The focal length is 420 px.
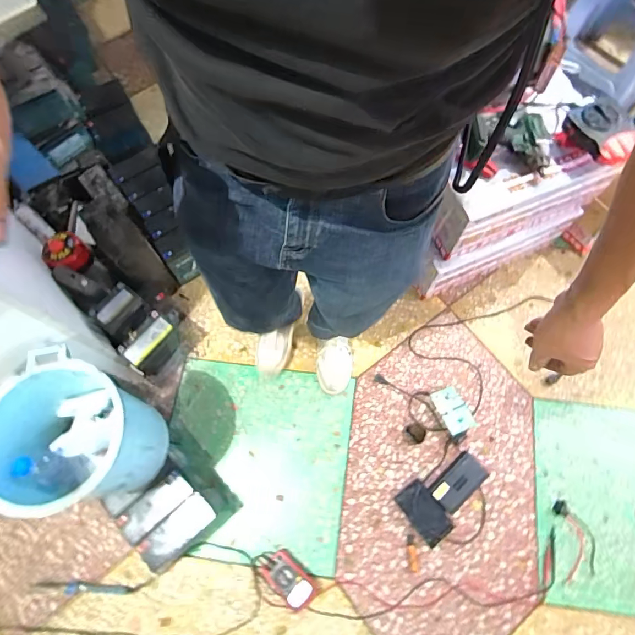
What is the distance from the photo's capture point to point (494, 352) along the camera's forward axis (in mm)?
1269

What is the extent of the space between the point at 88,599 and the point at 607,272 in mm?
1347

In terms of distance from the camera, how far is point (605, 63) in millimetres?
1501

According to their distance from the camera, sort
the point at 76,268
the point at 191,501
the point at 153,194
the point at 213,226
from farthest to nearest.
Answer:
the point at 153,194 → the point at 76,268 → the point at 191,501 → the point at 213,226

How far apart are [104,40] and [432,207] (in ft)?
5.598

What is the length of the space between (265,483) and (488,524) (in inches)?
23.77

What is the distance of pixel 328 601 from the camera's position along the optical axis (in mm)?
1065

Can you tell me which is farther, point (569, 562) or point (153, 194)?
point (153, 194)

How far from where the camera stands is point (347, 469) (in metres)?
1.154

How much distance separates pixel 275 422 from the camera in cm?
120.2

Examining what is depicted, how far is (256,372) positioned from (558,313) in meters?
0.909

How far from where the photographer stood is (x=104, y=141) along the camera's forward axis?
4.426ft

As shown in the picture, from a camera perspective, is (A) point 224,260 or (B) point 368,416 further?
(B) point 368,416

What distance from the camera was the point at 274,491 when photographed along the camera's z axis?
114.3cm

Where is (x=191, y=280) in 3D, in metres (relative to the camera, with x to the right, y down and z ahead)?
(-0.403, -0.117, 1.345)

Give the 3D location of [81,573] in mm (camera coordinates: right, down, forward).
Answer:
(-611, 662, 1091)

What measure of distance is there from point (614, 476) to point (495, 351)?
441 millimetres

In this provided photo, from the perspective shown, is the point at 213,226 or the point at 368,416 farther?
the point at 368,416

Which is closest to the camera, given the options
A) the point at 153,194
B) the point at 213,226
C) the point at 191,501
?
the point at 213,226

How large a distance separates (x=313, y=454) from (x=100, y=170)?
1.081 m

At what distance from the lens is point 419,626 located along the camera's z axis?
104.0 centimetres

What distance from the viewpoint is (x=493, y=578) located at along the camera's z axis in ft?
3.521

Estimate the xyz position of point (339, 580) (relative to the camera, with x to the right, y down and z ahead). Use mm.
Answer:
(56, 675, 1079)
